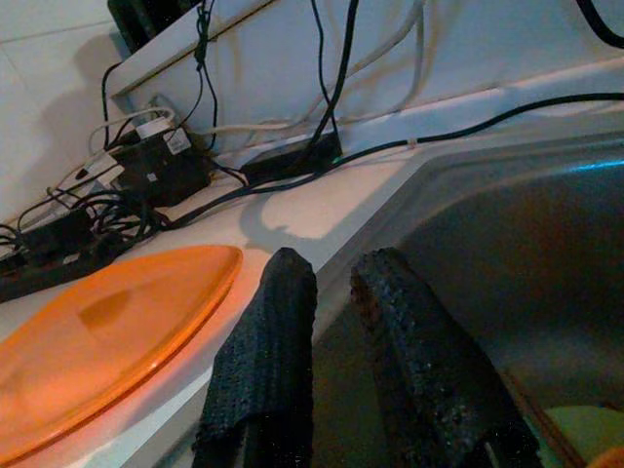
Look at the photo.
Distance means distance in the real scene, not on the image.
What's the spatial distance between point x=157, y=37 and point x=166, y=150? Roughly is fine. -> ~164 mm
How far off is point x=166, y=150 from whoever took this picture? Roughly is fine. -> 581 mm or so.
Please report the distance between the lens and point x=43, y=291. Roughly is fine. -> Approximately 466 mm.
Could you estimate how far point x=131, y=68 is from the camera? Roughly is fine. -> Looks like 659 mm.
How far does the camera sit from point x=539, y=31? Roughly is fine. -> Roughly 304 mm from the viewpoint.
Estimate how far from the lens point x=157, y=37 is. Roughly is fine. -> 570 mm, roughly.
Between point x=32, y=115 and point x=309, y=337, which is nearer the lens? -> The nearer one is point x=309, y=337.
